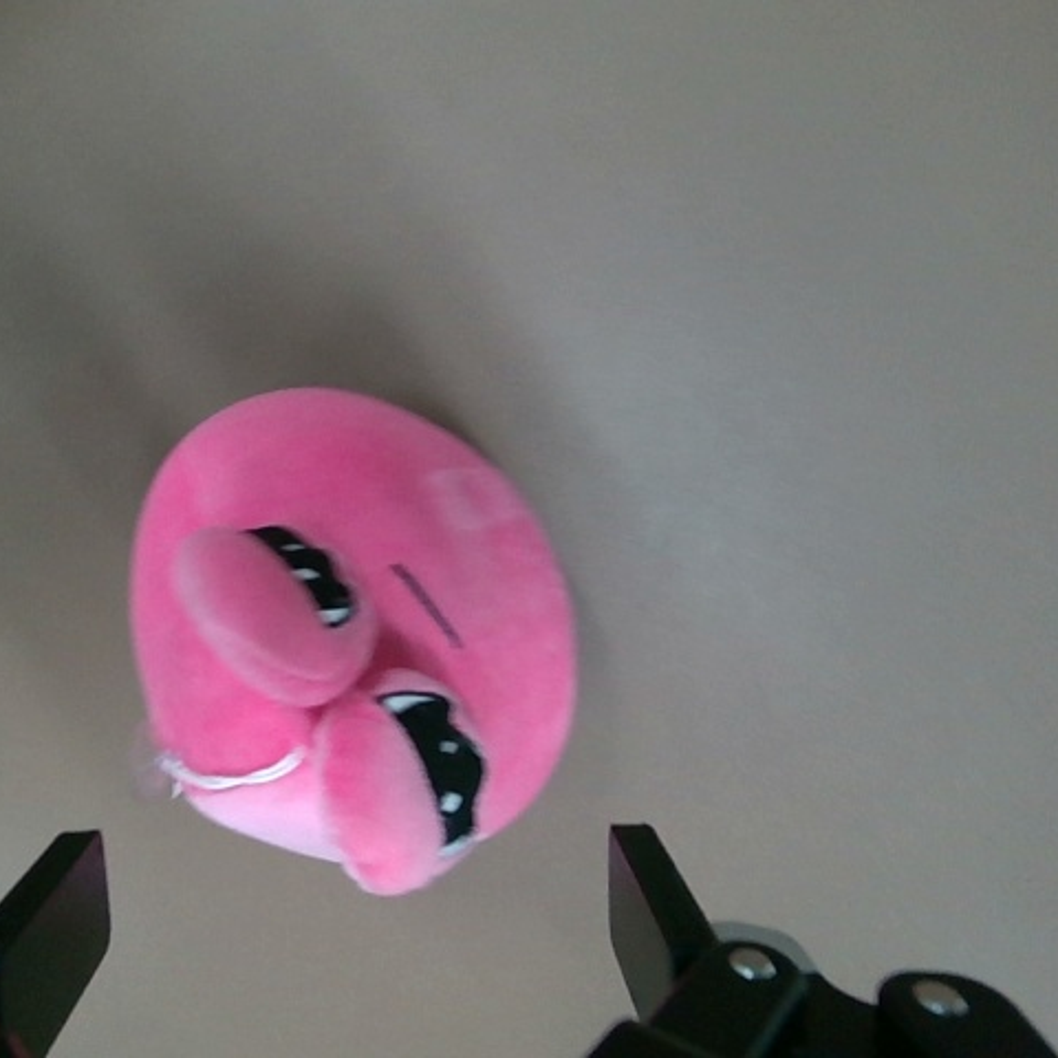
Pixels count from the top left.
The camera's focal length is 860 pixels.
Question: Looking at the picture, what's the actual width of the toy (centimetres)? Number only.
Answer: 17.7

Question: What distance is the toy from the camera at (centimetres)? Number only.
Answer: 23.8

